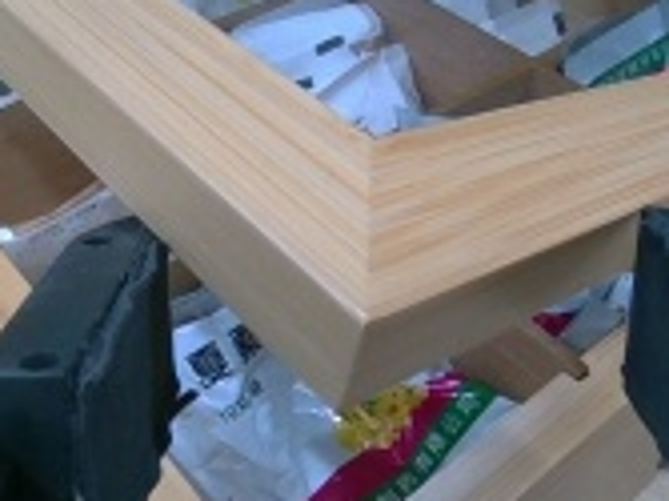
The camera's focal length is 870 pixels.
<question>Is the separation between pixel (386,26) and the camera under 10 cm? Answer yes or no.</question>
<answer>No</answer>
<question>Which one's further back, pixel (550,38) or pixel (310,330)?</question>
<answer>Pixel (550,38)</answer>
<question>depth check: pixel (238,190) beyond pixel (250,422)? Answer yes or no.</question>
<answer>No</answer>
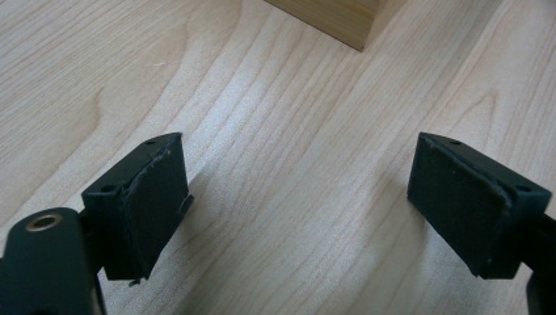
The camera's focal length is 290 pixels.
<question>Is the separation between pixel (542,75) and the camera under 30 cm? Answer yes or no.</question>
<answer>Yes</answer>
<question>depth check: pixel (542,21) beyond pixel (279,168)? Answer yes or no.</question>
<answer>Yes</answer>
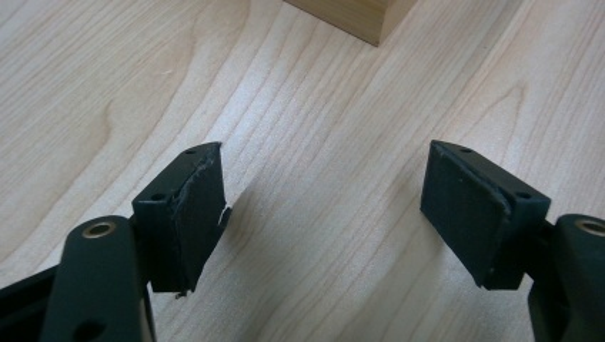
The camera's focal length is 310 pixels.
<question>Is the separation between pixel (129,140) and the camera under 28 cm? Answer yes or no.</question>
<answer>Yes</answer>
<question>depth check: pixel (167,140) beyond pixel (463,285)? Answer yes or no.</question>
<answer>Yes</answer>
